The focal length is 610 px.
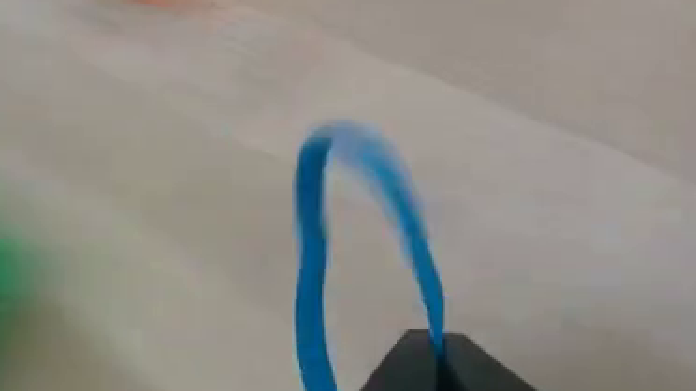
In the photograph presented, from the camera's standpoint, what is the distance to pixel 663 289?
15.4 cm

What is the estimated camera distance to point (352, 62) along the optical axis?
208mm

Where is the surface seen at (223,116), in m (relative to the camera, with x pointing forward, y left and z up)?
(0.226, 0.045, 0.028)

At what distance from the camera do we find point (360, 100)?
0.669 feet

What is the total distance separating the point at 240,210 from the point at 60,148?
0.308 ft

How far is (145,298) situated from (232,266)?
40mm

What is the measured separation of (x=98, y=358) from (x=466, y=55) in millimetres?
172

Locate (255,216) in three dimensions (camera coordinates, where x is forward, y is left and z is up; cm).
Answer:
(21.2, 3.2, -0.7)

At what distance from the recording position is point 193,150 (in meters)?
0.229

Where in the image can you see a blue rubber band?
(343, 247)

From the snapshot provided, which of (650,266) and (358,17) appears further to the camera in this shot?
(358,17)

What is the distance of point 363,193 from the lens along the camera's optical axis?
0.197m

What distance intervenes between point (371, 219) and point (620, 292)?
7.7 centimetres

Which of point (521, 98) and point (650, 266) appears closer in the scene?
point (650, 266)

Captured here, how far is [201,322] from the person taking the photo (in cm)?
21.2

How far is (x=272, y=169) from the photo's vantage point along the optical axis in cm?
21.3

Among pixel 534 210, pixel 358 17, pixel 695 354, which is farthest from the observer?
pixel 358 17

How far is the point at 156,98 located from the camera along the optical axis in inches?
9.49
